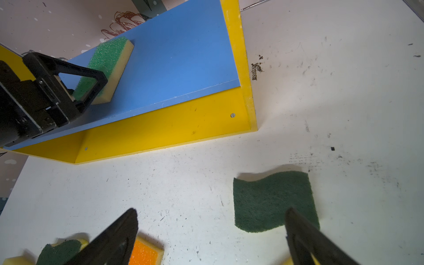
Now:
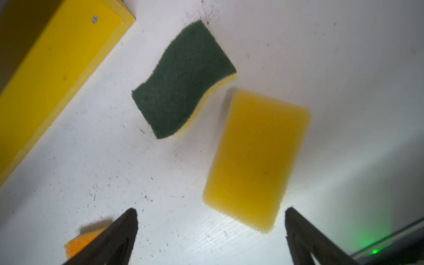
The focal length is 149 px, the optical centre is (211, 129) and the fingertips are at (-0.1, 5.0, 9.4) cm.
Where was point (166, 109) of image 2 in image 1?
[253, 212]
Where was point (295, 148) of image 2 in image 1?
out of view
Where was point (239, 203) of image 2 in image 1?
out of view
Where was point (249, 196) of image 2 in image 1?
out of view
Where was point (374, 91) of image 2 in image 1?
out of view
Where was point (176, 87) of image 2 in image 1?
[268, 203]
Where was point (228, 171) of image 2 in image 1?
out of view
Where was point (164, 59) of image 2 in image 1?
[269, 179]
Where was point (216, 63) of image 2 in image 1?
[306, 212]
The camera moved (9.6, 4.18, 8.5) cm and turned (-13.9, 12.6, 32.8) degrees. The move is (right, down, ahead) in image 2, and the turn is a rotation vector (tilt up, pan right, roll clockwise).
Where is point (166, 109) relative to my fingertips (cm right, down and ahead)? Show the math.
Same point in image 1: (253, 212)
Lens distortion: small
Corrected for the turn = (253, 212) rotated by (13.9, -12.6, -32.8) degrees = (242, 146)
Shift in x = 242 - 166 = 76 px
Pixels from centre = 242 - 211 = 31 px
Depth = (focal length × move right - pixels from centre × move ahead) / shift = (149 × 9.6 - 31 × 8.5) / 76 = (1430.4 - 263.5) / 76 = 1166.9 / 76 = 15.4 cm
Right of the camera ≈ -4.6 cm
Down from the camera ≈ -1.9 cm
Offset = (right, down, depth) - fingertips = (-4.6, -1.9, 15.4) - (-0.1, 5.0, 9.4) = (-4.5, -6.9, 6.0) cm
Is that point where the fingertips would close? no
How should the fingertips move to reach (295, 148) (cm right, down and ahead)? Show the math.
Same point in image 1: out of view, so can't triangulate
Depth ≈ 12.8 cm
Right of the camera = (x - centre x) × depth / focal length = (295 - 211) × 12.8 / 149 = 7.2 cm
Down from the camera = (y - centre y) × depth / focal length = (148 - 129) × 12.8 / 149 = 1.6 cm
Offset = (right, down, depth) - fingertips = (7.2, 1.6, 12.8) - (-0.1, 5.0, 9.4) = (7.3, -3.4, 3.4) cm
Is that point where the fingertips would close? no
